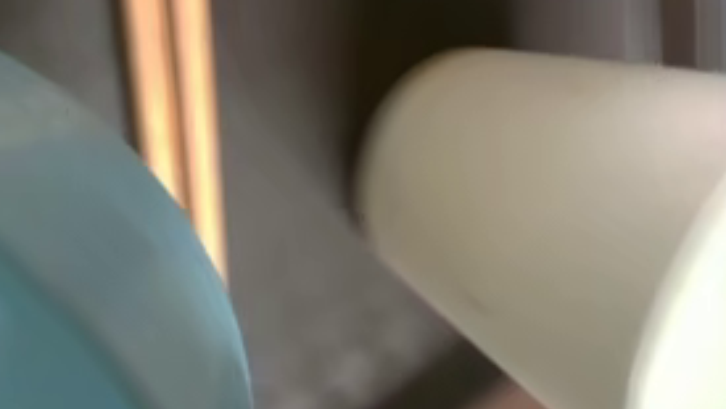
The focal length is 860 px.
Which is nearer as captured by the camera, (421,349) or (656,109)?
(656,109)

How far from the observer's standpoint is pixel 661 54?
255 mm

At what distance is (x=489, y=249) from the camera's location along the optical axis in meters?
0.166

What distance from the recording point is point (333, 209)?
19.8 cm

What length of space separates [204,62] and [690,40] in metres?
0.156

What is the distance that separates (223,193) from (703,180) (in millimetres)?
90

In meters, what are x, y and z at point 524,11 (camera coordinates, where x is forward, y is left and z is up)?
(0.214, -0.038, 0.047)

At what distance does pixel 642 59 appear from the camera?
0.250 metres

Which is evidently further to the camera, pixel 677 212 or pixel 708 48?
pixel 708 48

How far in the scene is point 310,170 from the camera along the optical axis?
0.622ft

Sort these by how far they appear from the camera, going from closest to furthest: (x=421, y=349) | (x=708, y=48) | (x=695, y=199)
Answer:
(x=695, y=199)
(x=421, y=349)
(x=708, y=48)

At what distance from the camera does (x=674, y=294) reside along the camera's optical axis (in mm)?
136

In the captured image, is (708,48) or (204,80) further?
(708,48)

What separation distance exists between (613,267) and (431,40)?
0.077 meters

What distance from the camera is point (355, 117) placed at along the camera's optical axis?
192 millimetres

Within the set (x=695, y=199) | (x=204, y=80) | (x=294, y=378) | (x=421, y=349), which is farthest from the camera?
(x=421, y=349)

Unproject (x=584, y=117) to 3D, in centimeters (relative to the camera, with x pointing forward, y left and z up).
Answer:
(15.8, -3.8, 1.5)

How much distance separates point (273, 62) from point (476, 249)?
0.180ft

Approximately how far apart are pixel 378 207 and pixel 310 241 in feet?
0.058

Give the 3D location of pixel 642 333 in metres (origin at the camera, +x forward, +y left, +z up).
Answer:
(0.138, -0.042, -0.020)

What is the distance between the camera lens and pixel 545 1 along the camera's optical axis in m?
0.218

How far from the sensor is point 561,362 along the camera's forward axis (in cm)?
15.4

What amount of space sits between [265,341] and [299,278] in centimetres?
1.7
